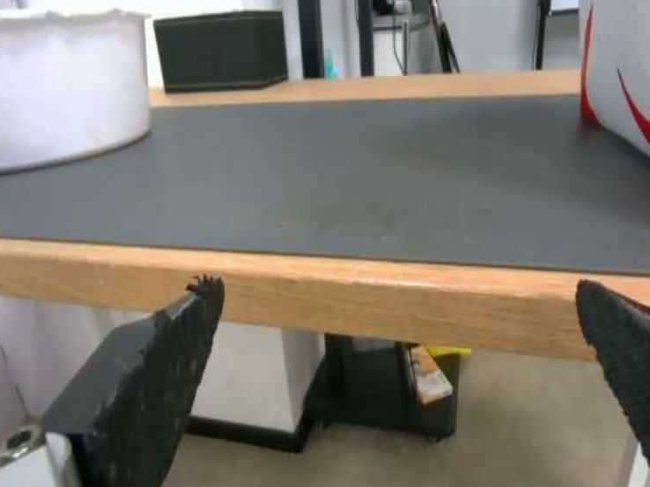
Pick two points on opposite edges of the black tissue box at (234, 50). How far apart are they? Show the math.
Real size ≈ 22.2 cm
Edge pixels: (160, 57), (285, 46)
Size in the image = √((285 − 160)² + (57 − 46)²) = 125 px
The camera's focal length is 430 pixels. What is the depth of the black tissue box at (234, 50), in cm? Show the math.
Distance = focal length × real size / size in the image = 430 × 22.2 / 125 = 76.4 cm
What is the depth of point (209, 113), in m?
0.584
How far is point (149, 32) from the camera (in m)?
0.886
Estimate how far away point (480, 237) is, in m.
0.252
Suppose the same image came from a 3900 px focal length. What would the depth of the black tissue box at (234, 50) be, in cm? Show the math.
Distance = focal length × real size / size in the image = 3900 × 22.2 / 125 = 692.6 cm
